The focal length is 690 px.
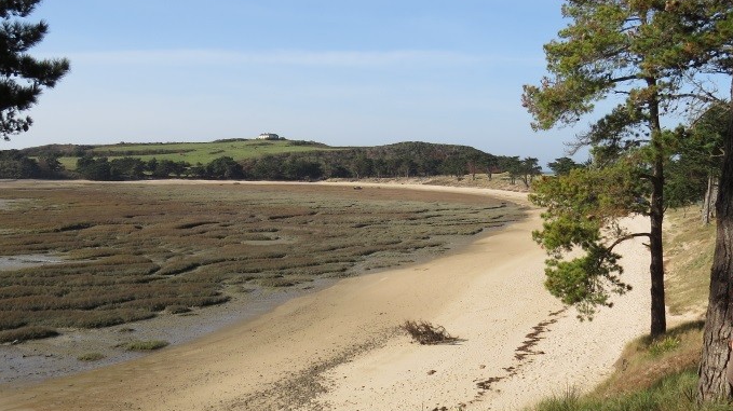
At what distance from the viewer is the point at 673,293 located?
20535 millimetres

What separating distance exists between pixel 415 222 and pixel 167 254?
2497 cm

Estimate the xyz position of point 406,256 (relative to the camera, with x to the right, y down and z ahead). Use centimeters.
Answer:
(211, 269, 3632)

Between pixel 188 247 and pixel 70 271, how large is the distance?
9824mm

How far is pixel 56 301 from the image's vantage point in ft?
74.9

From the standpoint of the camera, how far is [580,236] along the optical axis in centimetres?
1294

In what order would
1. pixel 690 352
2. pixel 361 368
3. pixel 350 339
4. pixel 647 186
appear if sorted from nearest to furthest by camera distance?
1. pixel 690 352
2. pixel 647 186
3. pixel 361 368
4. pixel 350 339

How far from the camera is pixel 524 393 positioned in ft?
42.7

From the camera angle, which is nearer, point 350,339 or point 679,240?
point 350,339

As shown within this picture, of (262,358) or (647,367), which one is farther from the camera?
(262,358)

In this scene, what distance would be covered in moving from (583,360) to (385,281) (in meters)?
13.6

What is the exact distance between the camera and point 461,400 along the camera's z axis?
12912mm

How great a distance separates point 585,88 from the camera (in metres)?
13.0

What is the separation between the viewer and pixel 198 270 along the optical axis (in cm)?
3033

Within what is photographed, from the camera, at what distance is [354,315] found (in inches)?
852

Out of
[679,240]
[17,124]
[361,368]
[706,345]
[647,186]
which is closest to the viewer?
[706,345]

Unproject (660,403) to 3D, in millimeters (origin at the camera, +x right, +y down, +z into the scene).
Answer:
(2823, 1911, 6592)

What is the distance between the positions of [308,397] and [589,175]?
696 cm

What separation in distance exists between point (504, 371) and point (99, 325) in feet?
39.9

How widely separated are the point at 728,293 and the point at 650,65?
6.83 metres

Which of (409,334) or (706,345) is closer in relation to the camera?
(706,345)

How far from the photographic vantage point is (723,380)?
243 inches

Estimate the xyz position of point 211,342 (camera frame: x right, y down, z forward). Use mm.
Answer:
(-4182, 3696, 18495)
